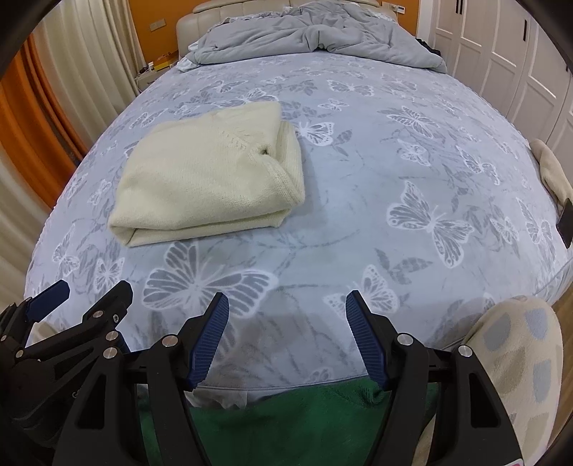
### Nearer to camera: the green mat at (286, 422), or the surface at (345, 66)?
the green mat at (286, 422)

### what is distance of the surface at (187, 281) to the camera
227 millimeters

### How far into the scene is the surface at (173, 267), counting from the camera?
236 millimeters

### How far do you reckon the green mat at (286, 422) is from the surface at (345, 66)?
993 millimeters

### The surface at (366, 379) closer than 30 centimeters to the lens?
yes

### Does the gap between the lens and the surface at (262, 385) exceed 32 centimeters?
no

